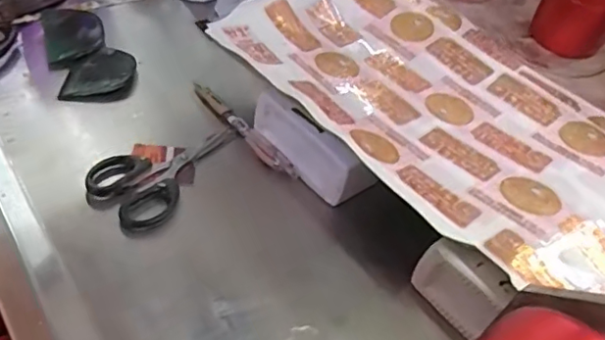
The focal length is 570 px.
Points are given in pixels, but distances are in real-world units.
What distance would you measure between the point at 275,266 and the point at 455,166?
153 mm

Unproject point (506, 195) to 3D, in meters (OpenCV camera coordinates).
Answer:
(0.144, 0.018, 0.417)

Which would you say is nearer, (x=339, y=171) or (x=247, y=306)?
(x=247, y=306)

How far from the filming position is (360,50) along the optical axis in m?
0.531

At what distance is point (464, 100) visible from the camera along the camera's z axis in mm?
501

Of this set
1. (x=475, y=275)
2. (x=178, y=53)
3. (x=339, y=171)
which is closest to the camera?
(x=475, y=275)

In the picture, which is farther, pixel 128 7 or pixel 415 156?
pixel 128 7

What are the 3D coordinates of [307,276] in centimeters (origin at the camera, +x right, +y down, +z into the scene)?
(0.3, 7.7, 41.5)

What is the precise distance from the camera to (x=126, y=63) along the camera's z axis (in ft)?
1.705

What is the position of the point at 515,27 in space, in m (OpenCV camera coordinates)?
(0.235, -0.157, 0.650)

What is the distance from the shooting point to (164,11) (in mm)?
613

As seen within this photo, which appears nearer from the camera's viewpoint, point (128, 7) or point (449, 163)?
point (449, 163)

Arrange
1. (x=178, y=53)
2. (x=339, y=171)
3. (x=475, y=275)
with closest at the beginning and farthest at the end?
(x=475, y=275) → (x=339, y=171) → (x=178, y=53)

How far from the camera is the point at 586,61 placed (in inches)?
24.54

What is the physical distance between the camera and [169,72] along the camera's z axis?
1.803ft

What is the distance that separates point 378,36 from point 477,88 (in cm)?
10.3

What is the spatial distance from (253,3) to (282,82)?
0.384 feet

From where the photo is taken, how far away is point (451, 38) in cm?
54.2

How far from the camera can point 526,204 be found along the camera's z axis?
410mm

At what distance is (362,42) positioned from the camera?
0.535m

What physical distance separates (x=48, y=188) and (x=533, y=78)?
418 millimetres

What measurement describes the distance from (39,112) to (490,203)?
1.195ft

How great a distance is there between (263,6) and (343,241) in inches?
9.17
